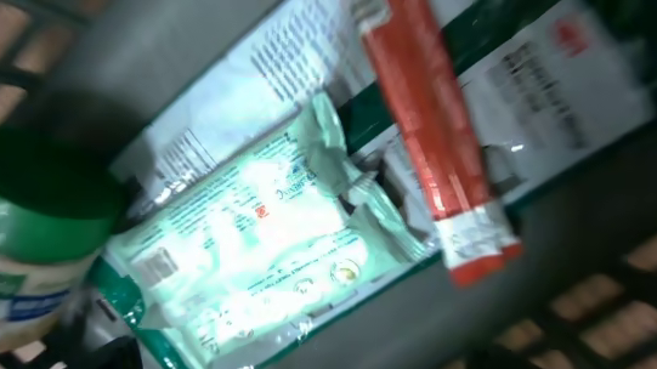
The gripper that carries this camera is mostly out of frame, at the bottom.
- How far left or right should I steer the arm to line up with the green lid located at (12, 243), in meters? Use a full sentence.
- The left/right displacement of the green lid located at (12, 243) relative to the tool tip is 0.107 meters to the left.
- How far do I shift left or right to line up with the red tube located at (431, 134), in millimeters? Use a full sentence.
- The lateral move that lines the hand up with the red tube located at (431, 134) is 55 millimeters to the right.
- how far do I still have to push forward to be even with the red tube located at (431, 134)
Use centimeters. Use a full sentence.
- The gripper's remaining advance to be level with the red tube located at (431, 134) is 9.1 centimeters.
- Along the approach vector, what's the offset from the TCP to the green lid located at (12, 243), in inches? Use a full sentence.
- Ignoring sideways offset, the green lid located at (12, 243) is ahead of the fingertips along the approach axis by 2.2 inches.
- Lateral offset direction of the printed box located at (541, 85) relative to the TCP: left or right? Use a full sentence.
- Horizontally, the printed box located at (541, 85) is offset from the gripper to the right.
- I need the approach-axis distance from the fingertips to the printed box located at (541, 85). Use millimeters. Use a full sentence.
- In the gripper's forward direction, the gap from the tips to the printed box located at (541, 85) measures 97 millimeters.
